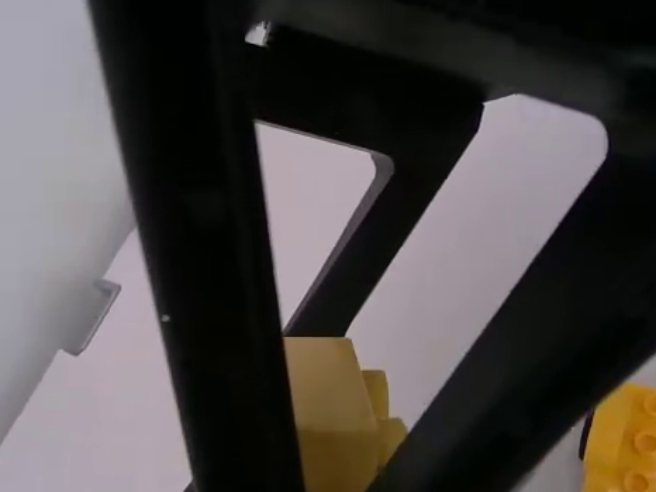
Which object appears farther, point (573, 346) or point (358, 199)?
point (358, 199)

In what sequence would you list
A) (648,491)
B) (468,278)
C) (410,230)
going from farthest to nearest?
(468,278) > (648,491) > (410,230)

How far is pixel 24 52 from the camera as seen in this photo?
0.405 metres

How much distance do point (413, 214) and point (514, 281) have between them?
0.676 ft

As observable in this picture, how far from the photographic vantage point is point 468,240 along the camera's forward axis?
328 mm

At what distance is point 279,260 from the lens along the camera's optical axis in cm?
38.4

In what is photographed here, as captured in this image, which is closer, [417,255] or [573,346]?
[573,346]

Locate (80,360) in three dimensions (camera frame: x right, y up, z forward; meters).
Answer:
(-0.194, -0.089, 0.417)

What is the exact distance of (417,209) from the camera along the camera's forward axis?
116mm

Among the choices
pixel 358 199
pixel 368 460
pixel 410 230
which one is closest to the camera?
pixel 368 460

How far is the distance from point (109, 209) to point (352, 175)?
0.227 m

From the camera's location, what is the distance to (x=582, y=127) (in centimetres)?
33.7

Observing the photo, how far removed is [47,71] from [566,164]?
0.379m

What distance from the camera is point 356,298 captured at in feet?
0.378

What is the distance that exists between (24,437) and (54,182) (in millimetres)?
201

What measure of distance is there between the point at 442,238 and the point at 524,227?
0.047 m

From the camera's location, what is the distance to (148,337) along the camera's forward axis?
398mm

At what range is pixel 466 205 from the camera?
0.342m

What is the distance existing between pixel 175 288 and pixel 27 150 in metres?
0.447

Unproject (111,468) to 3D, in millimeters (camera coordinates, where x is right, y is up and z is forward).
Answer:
(-143, -147, 348)

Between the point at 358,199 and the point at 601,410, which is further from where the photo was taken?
the point at 358,199

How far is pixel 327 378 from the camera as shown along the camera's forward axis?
81mm

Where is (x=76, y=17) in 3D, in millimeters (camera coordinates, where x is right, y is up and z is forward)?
(-200, 181, 434)
